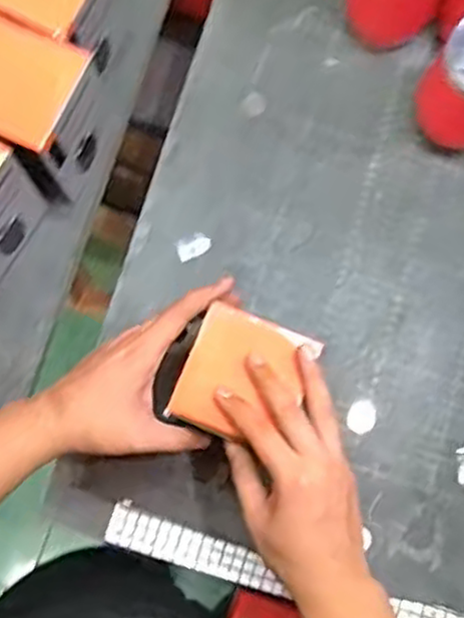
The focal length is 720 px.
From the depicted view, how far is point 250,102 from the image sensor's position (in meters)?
0.699

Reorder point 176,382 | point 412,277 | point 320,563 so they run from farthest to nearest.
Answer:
point 412,277, point 176,382, point 320,563

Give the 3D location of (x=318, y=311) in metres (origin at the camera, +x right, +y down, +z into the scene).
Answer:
(0.080, 0.002, 0.663)

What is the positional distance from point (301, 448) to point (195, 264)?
24.5cm

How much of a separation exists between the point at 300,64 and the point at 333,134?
0.253 feet

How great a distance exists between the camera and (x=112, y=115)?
69.1cm

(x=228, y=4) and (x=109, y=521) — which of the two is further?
(x=228, y=4)

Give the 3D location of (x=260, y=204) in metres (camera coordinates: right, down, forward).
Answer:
(0.027, -0.098, 0.683)

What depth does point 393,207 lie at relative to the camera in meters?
0.683

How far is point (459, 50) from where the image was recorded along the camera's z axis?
60.6 cm

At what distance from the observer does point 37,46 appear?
572 mm

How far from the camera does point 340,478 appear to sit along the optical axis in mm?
489

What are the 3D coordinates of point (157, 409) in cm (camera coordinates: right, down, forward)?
(-5.6, 7.6, 53.9)

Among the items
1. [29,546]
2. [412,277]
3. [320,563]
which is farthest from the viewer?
[412,277]

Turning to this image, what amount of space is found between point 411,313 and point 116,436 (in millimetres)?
299

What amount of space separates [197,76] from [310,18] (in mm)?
127

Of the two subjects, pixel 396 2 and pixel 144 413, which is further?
pixel 396 2

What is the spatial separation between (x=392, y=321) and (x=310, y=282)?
0.083m

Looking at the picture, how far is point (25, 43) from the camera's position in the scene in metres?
0.570

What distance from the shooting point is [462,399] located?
2.125 ft

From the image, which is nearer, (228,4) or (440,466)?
(440,466)

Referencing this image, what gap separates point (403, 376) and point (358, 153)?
0.217m

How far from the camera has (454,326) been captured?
661mm
